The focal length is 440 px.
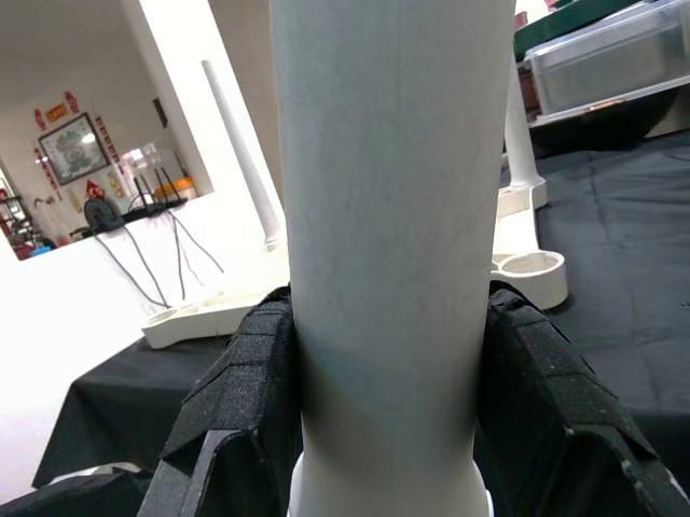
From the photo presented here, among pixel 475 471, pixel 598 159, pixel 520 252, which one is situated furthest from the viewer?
pixel 598 159

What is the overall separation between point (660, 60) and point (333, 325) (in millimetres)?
1037

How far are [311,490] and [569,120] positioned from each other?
100.1 cm

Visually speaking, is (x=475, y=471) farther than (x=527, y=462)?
Yes

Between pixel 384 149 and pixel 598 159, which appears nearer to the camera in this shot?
pixel 384 149

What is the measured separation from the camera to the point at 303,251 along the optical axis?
0.236 feet

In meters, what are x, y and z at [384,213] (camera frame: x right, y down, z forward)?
(0.005, -0.006, 0.063)

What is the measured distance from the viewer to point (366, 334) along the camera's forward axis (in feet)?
0.229

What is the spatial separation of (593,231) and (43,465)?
72.5cm

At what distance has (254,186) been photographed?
2.829ft

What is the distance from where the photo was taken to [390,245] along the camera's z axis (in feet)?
0.212

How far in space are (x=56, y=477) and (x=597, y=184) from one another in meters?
0.857

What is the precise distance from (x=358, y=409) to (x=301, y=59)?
0.056 meters

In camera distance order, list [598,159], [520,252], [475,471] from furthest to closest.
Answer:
[598,159]
[520,252]
[475,471]

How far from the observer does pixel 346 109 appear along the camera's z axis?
0.060 m

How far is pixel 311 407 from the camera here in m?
0.082

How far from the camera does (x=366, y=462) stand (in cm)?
8.0

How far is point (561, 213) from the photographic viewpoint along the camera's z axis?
61.7 centimetres

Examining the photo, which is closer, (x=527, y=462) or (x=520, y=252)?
(x=527, y=462)

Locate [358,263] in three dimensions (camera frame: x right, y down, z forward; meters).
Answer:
(0.002, 0.001, 0.066)

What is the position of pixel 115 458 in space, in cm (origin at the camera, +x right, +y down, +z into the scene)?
(-29.5, 25.6, 55.9)

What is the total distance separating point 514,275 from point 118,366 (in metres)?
0.507

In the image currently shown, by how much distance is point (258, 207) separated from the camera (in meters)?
0.876
